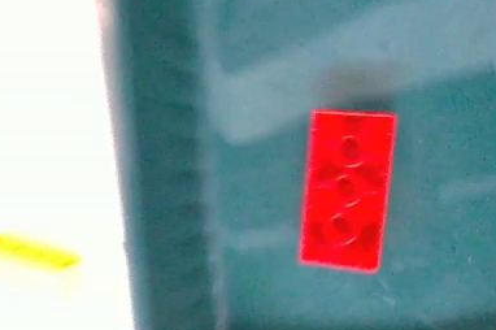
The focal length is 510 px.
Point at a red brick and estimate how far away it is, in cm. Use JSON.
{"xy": [347, 191], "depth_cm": 21.4}
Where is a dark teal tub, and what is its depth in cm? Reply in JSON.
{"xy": [172, 142], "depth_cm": 23.1}
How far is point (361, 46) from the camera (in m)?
0.227
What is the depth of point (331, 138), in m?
0.214
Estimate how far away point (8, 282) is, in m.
0.284
